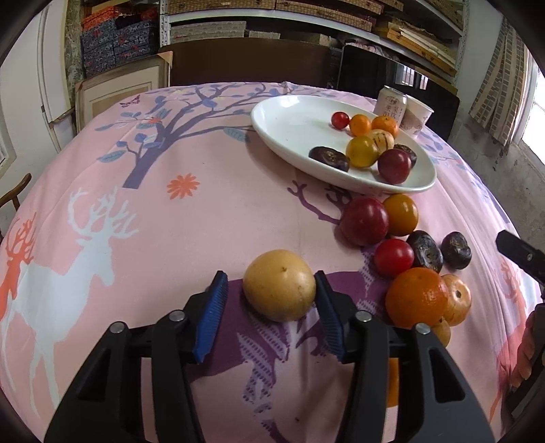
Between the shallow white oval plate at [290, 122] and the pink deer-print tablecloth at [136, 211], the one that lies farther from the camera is the shallow white oval plate.
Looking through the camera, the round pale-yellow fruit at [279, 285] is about 10.0 cm away.
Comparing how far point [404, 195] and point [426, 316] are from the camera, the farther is point [404, 195].
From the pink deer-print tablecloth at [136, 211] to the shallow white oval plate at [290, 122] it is 23.3 cm.
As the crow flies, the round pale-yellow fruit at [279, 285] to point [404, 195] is 13.6 cm.
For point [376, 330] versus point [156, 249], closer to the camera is point [376, 330].
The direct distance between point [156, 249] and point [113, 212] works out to 6.9 cm.
